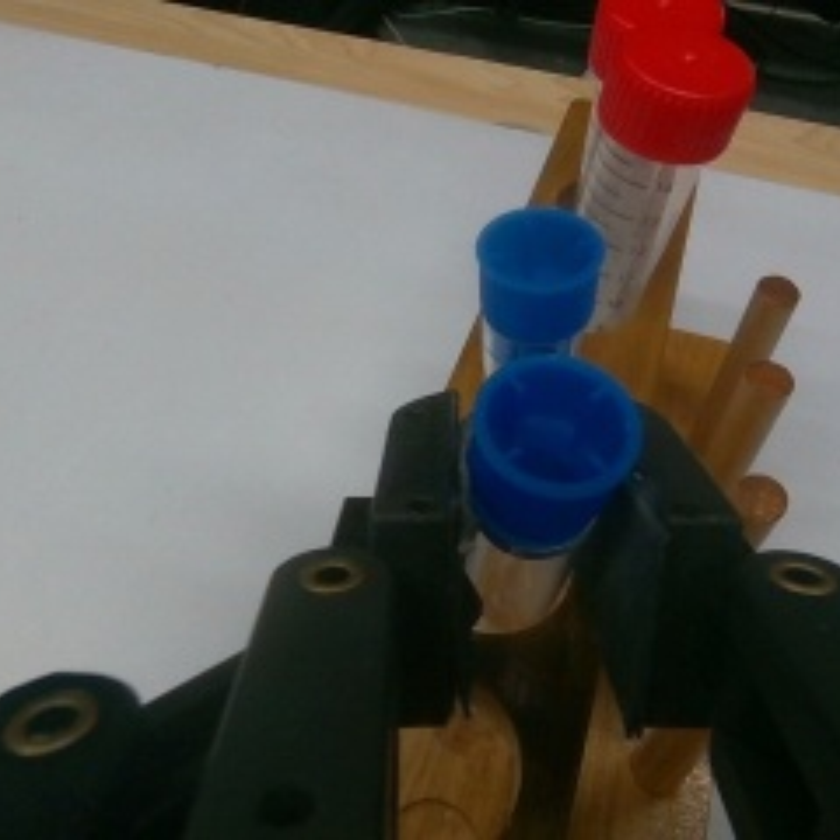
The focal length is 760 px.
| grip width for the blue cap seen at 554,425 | 17 mm |
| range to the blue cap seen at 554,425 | 83 mm |
